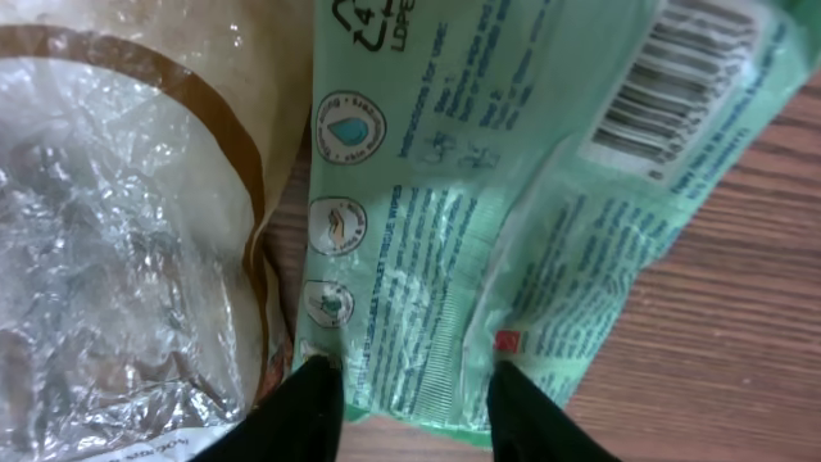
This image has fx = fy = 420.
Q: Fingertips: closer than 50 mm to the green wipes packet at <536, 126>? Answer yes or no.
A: no
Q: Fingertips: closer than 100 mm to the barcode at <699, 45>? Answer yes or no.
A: yes
